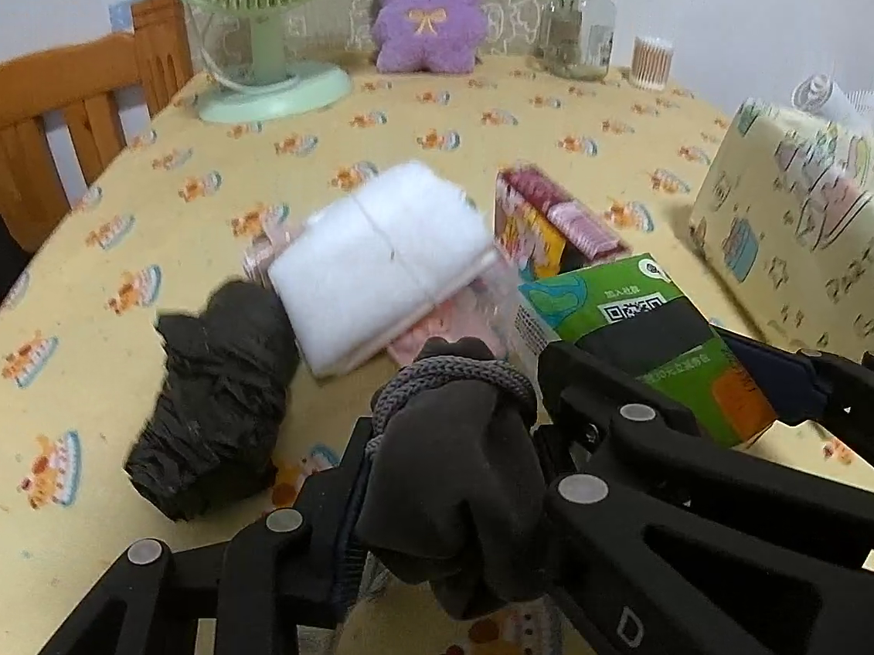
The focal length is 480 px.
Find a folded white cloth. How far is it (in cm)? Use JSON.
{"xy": [384, 264], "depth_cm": 18.4}
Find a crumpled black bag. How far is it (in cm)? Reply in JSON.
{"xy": [216, 396], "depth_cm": 14.0}
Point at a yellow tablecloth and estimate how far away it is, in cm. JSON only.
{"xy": [86, 465], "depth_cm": 14.3}
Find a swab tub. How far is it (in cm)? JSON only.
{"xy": [651, 61], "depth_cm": 53.5}
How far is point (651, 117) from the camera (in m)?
0.458
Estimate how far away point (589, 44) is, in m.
0.515
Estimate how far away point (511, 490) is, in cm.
8.0
